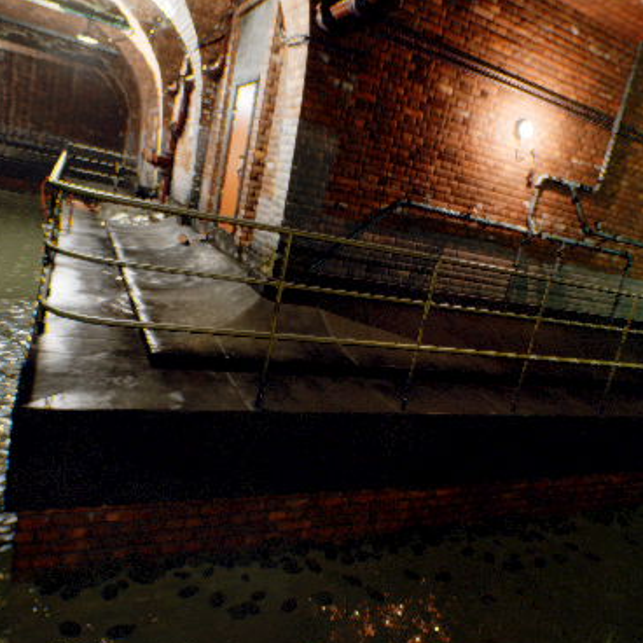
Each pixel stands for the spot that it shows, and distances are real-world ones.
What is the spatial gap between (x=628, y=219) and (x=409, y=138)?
13.3ft

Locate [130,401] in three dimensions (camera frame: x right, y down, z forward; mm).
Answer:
(-1245, 534, 3881)

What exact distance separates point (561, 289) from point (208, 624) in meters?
6.33

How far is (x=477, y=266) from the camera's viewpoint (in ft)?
14.8

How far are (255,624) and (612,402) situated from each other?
14.7 feet

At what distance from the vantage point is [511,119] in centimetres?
685

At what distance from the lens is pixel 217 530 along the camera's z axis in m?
4.32

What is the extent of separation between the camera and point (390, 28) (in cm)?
595

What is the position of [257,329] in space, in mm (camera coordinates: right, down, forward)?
(-589, 82, 5584)

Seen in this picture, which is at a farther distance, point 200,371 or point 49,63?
point 49,63

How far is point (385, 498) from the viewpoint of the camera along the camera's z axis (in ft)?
16.0

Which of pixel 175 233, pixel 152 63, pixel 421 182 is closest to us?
pixel 421 182

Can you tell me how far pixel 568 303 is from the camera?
8104 mm

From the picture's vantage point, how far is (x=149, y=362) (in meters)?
4.66

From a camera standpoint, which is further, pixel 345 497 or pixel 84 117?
pixel 84 117

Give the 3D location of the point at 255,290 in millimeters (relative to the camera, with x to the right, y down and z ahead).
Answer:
(-674, -328, 6222)

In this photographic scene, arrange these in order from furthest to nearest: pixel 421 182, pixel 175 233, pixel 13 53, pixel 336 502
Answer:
pixel 13 53, pixel 175 233, pixel 421 182, pixel 336 502

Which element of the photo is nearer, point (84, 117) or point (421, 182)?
point (421, 182)

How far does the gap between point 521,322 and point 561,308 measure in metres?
0.95

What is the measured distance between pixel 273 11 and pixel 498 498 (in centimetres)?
627

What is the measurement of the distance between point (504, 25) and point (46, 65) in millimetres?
25629

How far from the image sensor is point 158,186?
15.3 meters

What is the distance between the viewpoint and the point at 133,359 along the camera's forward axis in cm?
467
